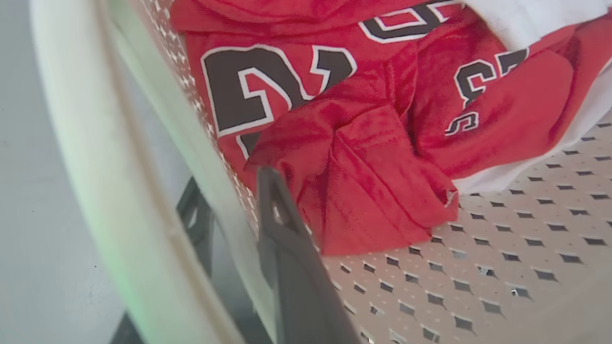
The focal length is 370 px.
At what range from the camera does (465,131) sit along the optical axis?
209 mm

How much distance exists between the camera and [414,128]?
0.699ft

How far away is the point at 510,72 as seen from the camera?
0.204 m

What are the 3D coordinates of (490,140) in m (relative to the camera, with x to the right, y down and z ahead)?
(0.096, -0.017, 0.208)

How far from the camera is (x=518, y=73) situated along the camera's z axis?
0.675 feet

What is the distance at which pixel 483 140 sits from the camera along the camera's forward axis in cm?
20.7

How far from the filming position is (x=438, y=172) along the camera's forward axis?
8.16 inches

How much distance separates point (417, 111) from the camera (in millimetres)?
212

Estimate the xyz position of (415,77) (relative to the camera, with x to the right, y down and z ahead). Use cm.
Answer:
(5.8, -5.1, 20.8)

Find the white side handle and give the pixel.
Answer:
[82,122]

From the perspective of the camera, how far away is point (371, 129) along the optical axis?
203 mm
